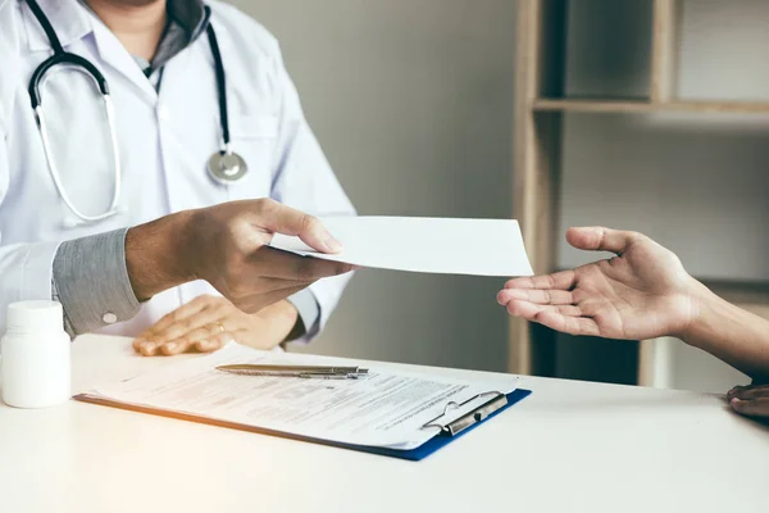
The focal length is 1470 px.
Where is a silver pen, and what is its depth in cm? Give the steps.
Location: (296, 371)
Endpoints: (217, 368), (367, 373)
Size in pixels = sqrt((367 - 217)^2 + (373 - 368)^2) = 150 px
True size ≈ 13.1 cm
Depth = focal length * true size / size in pixels = 1470 * 13.1 / 150 = 128.4 cm
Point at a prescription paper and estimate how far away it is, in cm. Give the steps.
Location: (306, 400)
Endpoints: (95, 389), (514, 389)
Size in pixels = 514 - 95 = 419 px
True size ≈ 34.7 cm
Depth = focal length * true size / size in pixels = 1470 * 34.7 / 419 = 121.7 cm
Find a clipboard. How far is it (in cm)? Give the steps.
Location: (412, 454)
Endpoints: (77, 400), (531, 393)
Size in pixels = sqrt((531 - 77)^2 + (400 - 393)^2) = 454 px
True size ≈ 35.6 cm
Depth = focal length * true size / size in pixels = 1470 * 35.6 / 454 = 115.3 cm
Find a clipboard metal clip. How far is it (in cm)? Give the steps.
Location: (468, 416)
Endpoints: (423, 428), (506, 396)
Size in pixels = sqrt((506 - 423)^2 + (428 - 396)^2) = 89 px
True size ≈ 7.1 cm
Depth = focal length * true size / size in pixels = 1470 * 7.1 / 89 = 117.3 cm
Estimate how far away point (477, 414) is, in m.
1.167
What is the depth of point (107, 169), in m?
1.651
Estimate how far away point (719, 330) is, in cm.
126.0
